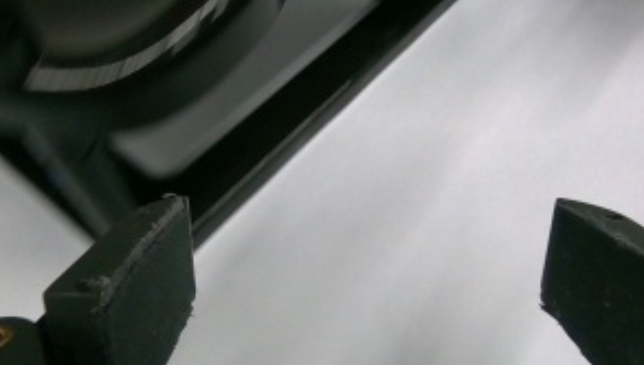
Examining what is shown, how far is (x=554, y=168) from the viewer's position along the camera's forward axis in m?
0.231

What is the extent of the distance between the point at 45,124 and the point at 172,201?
6.0 cm

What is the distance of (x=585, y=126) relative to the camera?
0.246 m

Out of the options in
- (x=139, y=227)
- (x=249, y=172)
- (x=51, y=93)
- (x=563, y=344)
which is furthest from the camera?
(x=249, y=172)

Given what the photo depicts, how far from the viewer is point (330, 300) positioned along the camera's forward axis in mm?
197

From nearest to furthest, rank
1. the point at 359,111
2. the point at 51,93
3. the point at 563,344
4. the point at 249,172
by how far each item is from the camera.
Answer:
1. the point at 51,93
2. the point at 563,344
3. the point at 249,172
4. the point at 359,111

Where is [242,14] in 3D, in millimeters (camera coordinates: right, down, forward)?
(-23, -49, 140)

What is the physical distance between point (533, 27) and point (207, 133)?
0.675 feet

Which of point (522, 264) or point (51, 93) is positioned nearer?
point (51, 93)

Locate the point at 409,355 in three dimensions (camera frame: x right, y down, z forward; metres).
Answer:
(0.034, 0.067, 0.183)

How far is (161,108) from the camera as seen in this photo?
13.7 cm

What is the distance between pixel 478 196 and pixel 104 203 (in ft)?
0.523

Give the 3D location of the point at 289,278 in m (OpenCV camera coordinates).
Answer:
(-0.014, 0.041, 0.203)

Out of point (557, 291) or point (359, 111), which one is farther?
point (359, 111)

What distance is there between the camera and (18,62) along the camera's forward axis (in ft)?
0.394

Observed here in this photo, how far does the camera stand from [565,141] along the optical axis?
0.241 m

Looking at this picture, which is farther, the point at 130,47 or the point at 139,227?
the point at 130,47

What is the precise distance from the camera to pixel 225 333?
0.625 feet

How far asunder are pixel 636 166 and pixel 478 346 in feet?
0.415

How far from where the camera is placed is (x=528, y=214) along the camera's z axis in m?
0.217

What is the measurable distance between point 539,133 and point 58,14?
0.217 metres

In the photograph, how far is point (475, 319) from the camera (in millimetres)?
190
